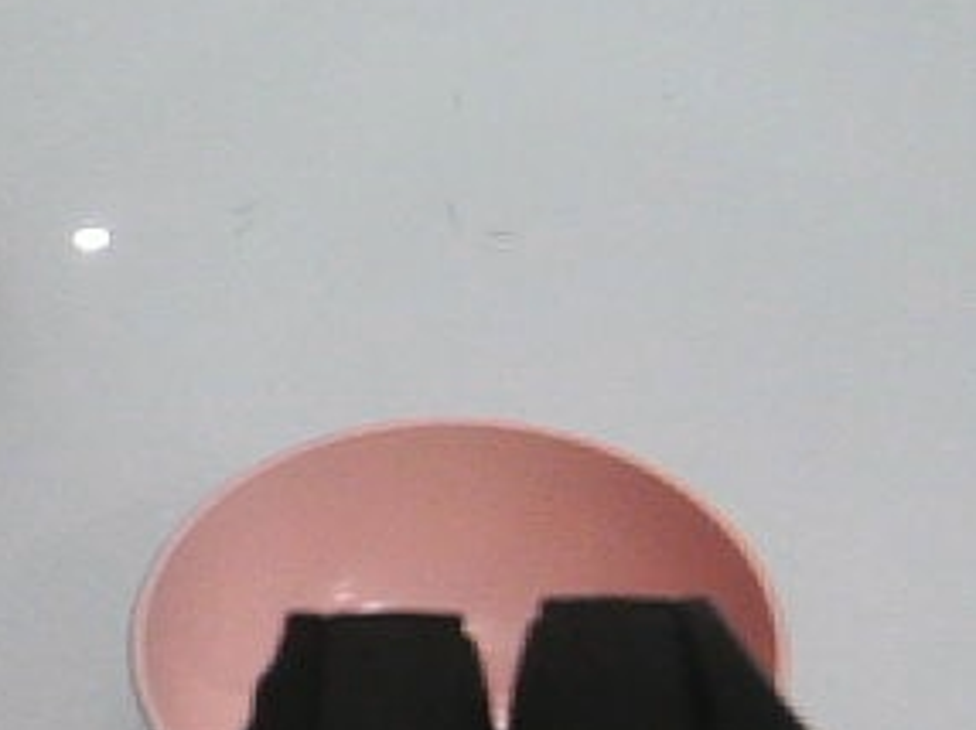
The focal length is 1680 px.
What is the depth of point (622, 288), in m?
0.57
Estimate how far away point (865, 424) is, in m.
0.51
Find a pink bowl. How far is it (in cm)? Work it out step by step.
Position in the image: (476, 520)
Endpoints: (135, 641), (724, 524)
Size in pixels = √((724 − 135)² + (641 − 524)²) = 601 px
Actual size ≈ 13.5 cm
Depth = focal length × actual size ÷ size in pixels = 1680 × 13.5 ÷ 601 = 37.7 cm
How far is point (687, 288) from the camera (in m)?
0.57
